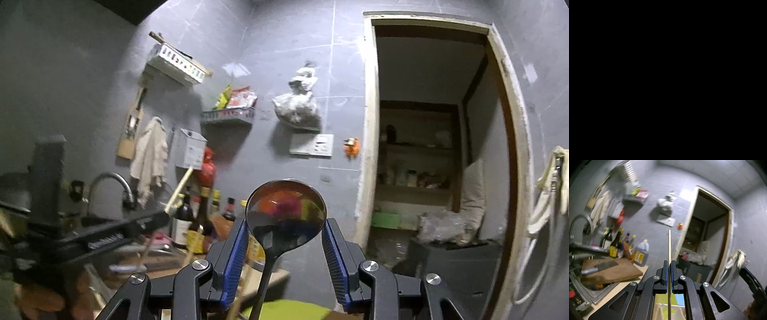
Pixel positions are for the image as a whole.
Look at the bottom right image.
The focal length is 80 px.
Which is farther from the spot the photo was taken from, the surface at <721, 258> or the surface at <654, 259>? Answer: the surface at <721, 258>
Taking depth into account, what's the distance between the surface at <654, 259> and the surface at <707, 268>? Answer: approximately 1.000 m
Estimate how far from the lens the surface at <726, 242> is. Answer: approximately 0.874 m
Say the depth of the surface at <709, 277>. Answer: approximately 1.160 m
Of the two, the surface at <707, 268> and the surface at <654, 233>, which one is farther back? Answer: the surface at <707, 268>
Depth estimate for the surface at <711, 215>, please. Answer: approximately 1.667 m
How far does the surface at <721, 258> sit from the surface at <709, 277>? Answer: approximately 0.499 m
